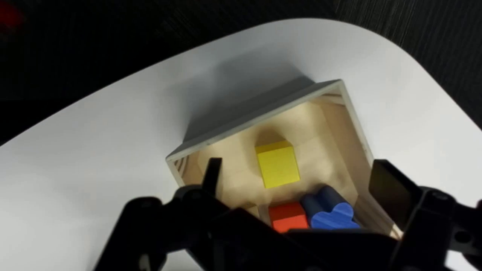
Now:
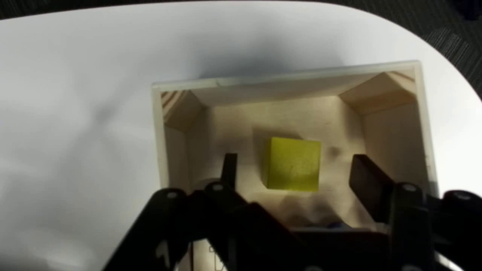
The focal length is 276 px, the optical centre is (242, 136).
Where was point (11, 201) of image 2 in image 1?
[99, 242]
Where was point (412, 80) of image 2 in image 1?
[340, 96]
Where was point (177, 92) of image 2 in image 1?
[184, 158]
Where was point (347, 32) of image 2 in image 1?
[293, 42]
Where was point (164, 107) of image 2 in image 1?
[179, 170]
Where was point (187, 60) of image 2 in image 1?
[178, 107]
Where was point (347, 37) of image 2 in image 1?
[294, 46]
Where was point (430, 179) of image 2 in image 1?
[368, 158]
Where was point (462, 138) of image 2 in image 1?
[405, 95]
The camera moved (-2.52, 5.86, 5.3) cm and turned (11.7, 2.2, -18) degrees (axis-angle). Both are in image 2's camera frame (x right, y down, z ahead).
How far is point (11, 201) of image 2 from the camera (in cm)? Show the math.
In image 1: (99, 242)
Lens distortion: small
With the camera's turn undone = (99, 242) rotated by (-11.7, -2.2, 18) degrees = (33, 256)
Shift in y = 256 - 201 = 55 px
Pixels from centre = 256 - 136 = 120 px
Depth = (focal length · move down - pixels from centre · move ahead) / shift = (276 · 5.86 - 120 · 5.3) / 55 = (1617.36 - 636) / 55 = 981.36 / 55 = 17.8 cm
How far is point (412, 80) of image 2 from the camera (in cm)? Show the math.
In image 1: (340, 96)
Lens distortion: small
With the camera's turn undone = (340, 96) rotated by (-11.7, -2.2, 18) degrees = (327, 182)
Shift in y = 182 - 80 = 102 px
Pixels from centre = 182 - 136 = 46 px
Depth = (focal length · move down - pixels from centre · move ahead) / shift = (276 · 5.86 - 46 · 5.3) / 102 = (1617.36 - 243.8) / 102 = 1373.56 / 102 = 13.5 cm
